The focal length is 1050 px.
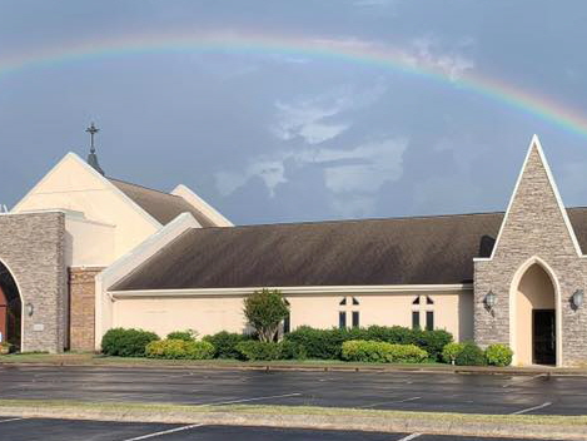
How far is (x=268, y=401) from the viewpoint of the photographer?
21.5m

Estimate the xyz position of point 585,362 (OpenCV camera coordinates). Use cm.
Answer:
(1018, 496, 3689)

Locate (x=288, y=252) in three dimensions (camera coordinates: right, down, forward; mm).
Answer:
(-230, 1450, 47844)

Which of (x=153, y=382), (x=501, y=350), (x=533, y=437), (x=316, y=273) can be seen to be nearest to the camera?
(x=533, y=437)

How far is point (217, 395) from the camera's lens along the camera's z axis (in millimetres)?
23578

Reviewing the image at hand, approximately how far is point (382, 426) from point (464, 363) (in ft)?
72.6

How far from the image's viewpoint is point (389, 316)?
42104 mm

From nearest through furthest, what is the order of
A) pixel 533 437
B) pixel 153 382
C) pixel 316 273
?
pixel 533 437 < pixel 153 382 < pixel 316 273

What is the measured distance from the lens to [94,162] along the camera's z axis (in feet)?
211

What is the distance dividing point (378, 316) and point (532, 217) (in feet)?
25.6

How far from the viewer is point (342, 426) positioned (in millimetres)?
16399

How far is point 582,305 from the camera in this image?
37.0 metres

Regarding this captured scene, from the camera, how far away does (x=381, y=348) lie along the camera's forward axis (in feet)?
130

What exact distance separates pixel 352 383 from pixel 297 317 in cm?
1562

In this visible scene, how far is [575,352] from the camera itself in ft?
122

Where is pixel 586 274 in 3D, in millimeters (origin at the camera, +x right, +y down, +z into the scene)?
(10228, 1903, 36918)

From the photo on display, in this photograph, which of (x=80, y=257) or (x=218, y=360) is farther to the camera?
(x=80, y=257)

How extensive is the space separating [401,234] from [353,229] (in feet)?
9.48

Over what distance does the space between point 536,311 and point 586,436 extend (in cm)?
2511

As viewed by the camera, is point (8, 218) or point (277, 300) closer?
point (277, 300)

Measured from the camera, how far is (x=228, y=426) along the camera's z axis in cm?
1666

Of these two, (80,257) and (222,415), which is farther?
(80,257)

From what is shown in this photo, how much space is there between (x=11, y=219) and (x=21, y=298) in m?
3.77
